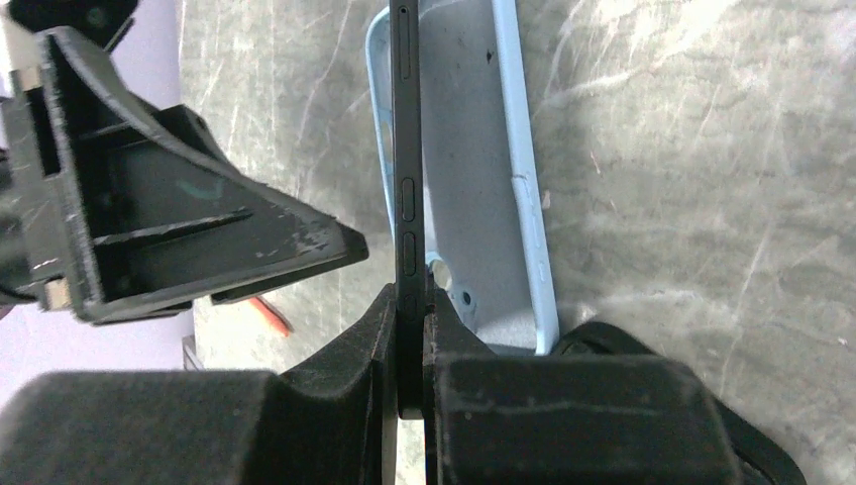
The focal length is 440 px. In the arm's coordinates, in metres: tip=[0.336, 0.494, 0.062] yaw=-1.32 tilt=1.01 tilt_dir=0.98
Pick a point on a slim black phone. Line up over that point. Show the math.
Slim black phone: at (411, 293)
Where the gripper would land: (500, 272)
Error right in the picture: about 0.021 m, after correcting for the viewing angle (in raw pixels, the point is left of the landing spot)
Error up in the picture: about 0.010 m, after correcting for the viewing angle (in raw pixels, the point is below the landing spot)
Picture right, in the arm's axes = (cos(yaw), sin(yaw)) = (cos(-1.32), sin(-1.32)) = (0.248, -0.969)
Picture up, in the arm's axes = (-sin(yaw), cos(yaw)) = (0.969, 0.248)
Move = error right * picture right + error up * picture up = 0.021 * (0.248, -0.969) + 0.010 * (0.969, 0.248) = (0.015, -0.018) m
Target = tip + move = (0.336, 0.494) + (0.015, -0.018) = (0.351, 0.476) m
Distance to move = sqrt(0.015^2 + (-0.018)^2) = 0.023 m
Lined up to begin with (within 0.02 m)? 0.023 >= 0.02, so no
